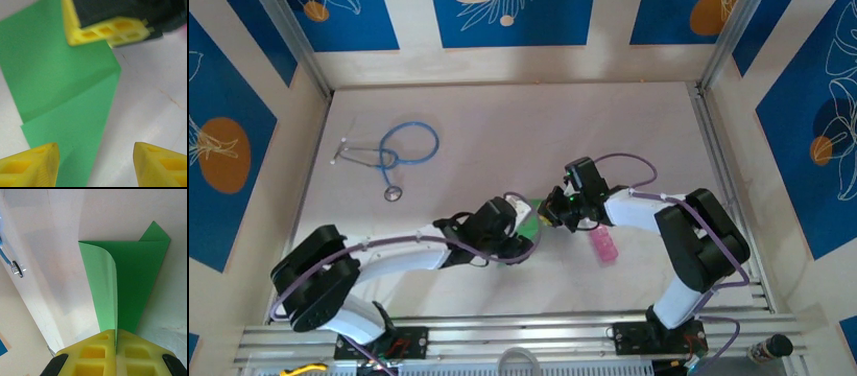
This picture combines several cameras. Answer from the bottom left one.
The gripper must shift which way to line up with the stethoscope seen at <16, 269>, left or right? Left
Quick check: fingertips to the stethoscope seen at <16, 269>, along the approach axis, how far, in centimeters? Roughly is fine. 28 centimeters
